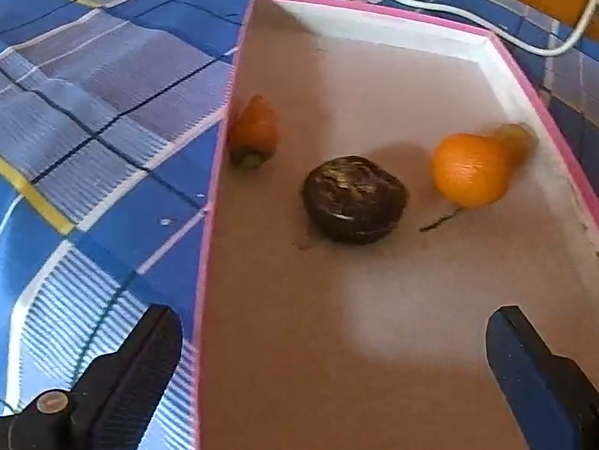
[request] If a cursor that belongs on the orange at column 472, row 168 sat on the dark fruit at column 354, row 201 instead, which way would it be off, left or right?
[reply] Left.
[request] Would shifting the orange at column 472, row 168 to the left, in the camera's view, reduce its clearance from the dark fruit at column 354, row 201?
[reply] Yes.
